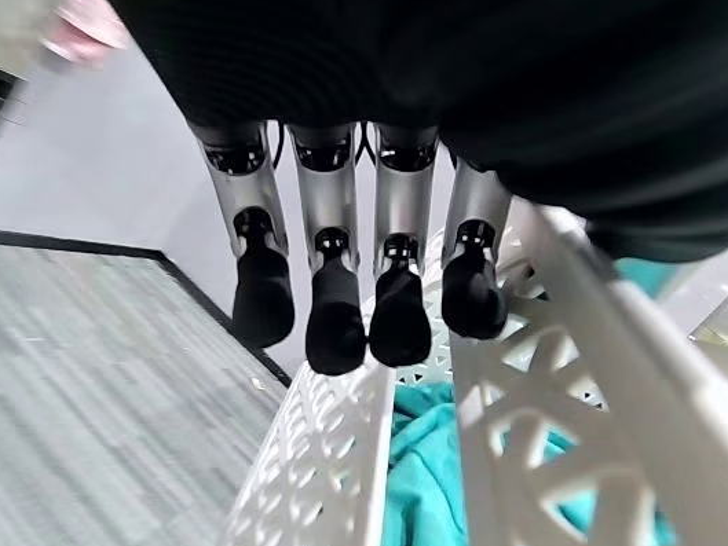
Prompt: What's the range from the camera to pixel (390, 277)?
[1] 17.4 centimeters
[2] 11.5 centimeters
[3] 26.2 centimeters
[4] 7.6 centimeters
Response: 2

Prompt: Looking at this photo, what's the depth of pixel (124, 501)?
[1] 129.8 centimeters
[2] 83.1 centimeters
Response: 2

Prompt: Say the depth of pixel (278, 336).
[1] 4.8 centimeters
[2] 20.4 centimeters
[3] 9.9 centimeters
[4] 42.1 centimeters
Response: 3

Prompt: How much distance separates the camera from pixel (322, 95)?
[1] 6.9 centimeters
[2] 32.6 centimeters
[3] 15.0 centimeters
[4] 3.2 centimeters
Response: 1

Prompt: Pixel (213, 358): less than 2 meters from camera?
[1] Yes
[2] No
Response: 1

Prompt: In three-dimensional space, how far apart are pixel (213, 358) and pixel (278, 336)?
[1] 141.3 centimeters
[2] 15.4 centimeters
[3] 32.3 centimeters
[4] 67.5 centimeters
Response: 1

